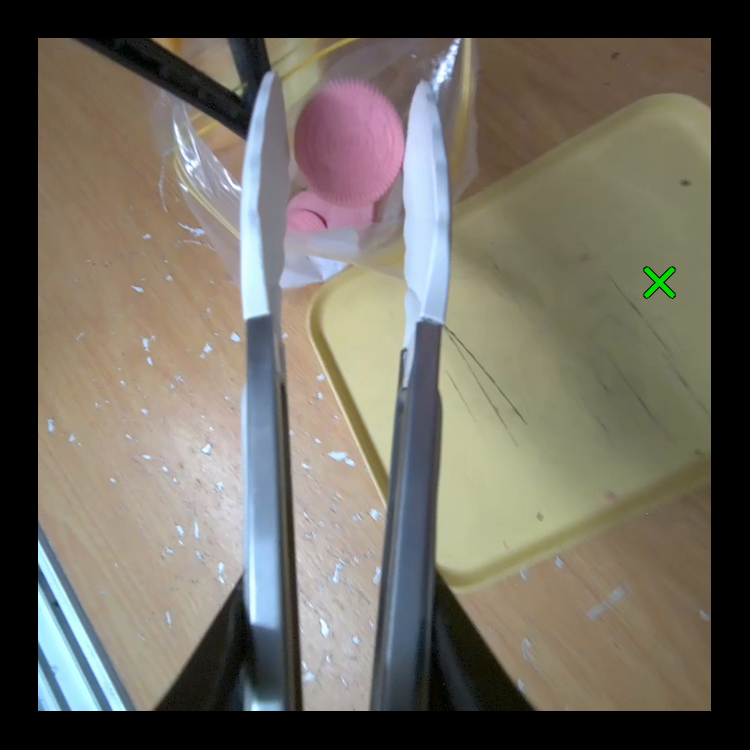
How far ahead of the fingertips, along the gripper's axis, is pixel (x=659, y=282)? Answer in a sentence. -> Along the gripper's pointing direction, pixel (x=659, y=282) lies ahead of the fingertips by 18.7 cm.
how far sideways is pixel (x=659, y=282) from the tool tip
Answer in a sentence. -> Relative to the jaws, the side-to-side position of pixel (x=659, y=282) is 21.6 cm to the right.
